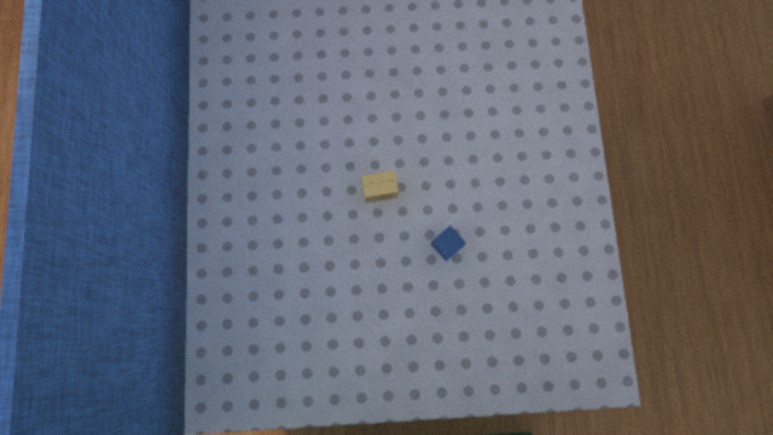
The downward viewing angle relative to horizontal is 79 deg.
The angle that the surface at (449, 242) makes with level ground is 0 deg.
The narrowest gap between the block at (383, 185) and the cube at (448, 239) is 4.2 inches.
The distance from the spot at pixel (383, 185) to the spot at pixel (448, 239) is 6.1 inches.
